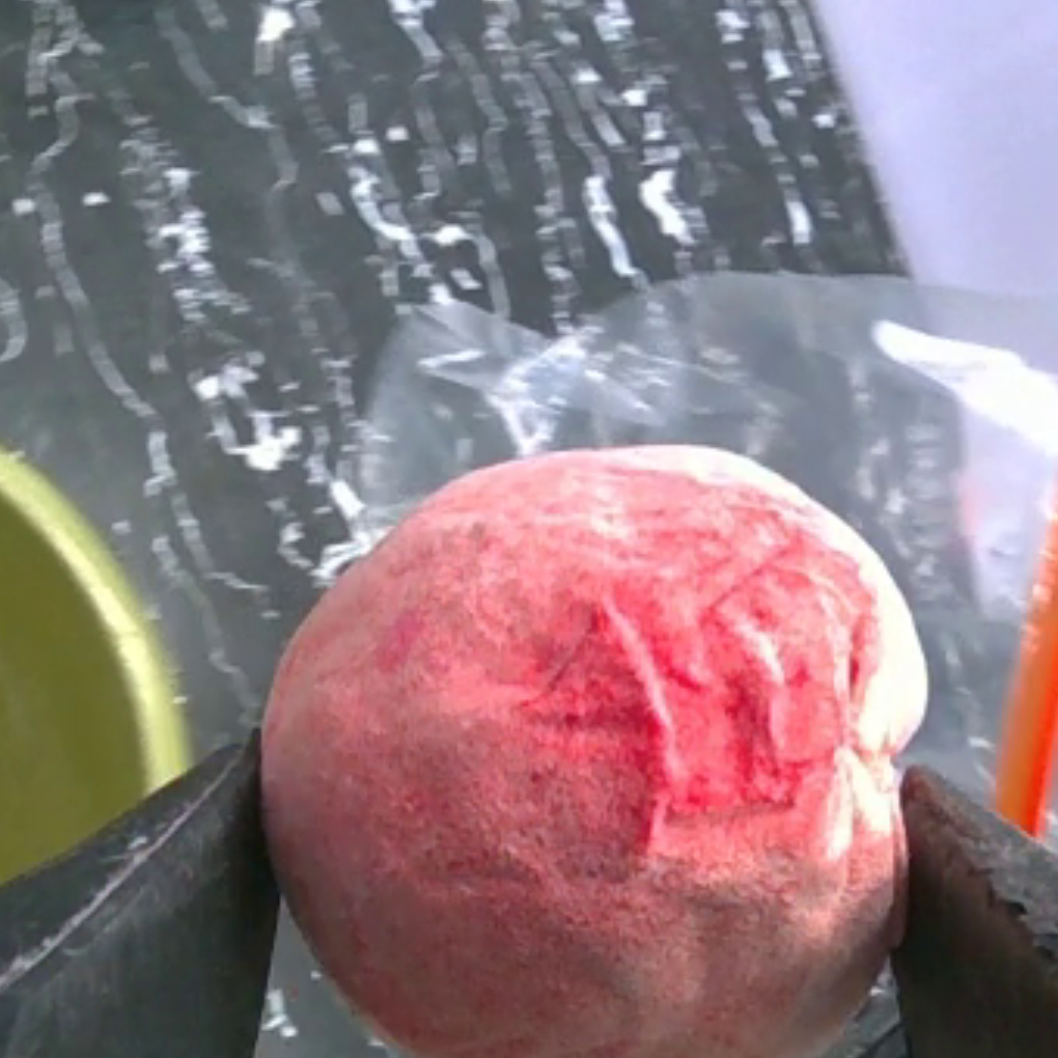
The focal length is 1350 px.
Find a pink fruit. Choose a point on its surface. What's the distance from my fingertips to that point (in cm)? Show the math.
Where the fingertips would meet: at (580, 771), depth ~ 14.9 cm
Pink fruit: at (599, 704), depth ~ 10.9 cm
Forward = object depth - fingertip depth = 10.9 - 14.9 = -4.0 cm
Right of the fingertips ~ 0.2 cm
Down from the fingertips ~ -1.0 cm
Total distance = sqrt(forward**2 + right**2 + down**2) = sqrt((-4.0)**2 + 0.2**2 + (-1.0)**2) = 4.1 cm
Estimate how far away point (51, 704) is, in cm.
25.8
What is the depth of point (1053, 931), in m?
0.090
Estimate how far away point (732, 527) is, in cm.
11.9
